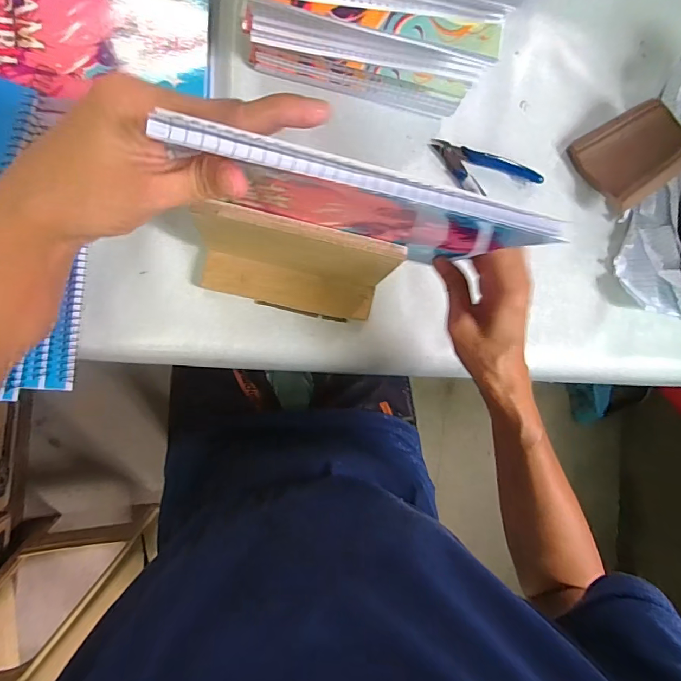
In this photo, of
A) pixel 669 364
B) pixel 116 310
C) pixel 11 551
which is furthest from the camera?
pixel 11 551

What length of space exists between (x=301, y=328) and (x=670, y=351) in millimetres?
416

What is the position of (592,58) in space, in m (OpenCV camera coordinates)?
(0.276, -0.309, 0.460)

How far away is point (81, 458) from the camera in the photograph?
1.18 metres

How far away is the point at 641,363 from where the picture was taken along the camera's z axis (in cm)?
46.6

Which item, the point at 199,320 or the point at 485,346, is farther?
the point at 199,320

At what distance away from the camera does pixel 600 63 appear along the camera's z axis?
461 millimetres

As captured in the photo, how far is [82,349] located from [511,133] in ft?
1.57

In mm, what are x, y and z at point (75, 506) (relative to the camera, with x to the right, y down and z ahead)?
(-740, 463, 1170)

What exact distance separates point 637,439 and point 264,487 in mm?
1471

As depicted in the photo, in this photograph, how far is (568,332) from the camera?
452mm

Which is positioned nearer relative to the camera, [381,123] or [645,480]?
[381,123]

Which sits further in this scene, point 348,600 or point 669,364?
point 669,364

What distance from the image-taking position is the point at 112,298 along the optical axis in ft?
1.23

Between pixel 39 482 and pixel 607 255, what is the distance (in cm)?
138.9

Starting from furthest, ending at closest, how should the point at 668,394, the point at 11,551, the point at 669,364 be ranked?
the point at 668,394 > the point at 11,551 > the point at 669,364

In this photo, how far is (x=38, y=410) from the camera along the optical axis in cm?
112.7

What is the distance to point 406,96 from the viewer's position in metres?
0.41

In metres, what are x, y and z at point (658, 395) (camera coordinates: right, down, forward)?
(0.996, 0.172, 1.315)

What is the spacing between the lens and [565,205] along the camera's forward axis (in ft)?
1.48

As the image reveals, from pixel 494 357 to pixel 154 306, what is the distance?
293 millimetres

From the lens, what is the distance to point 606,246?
459 mm

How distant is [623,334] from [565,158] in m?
0.20
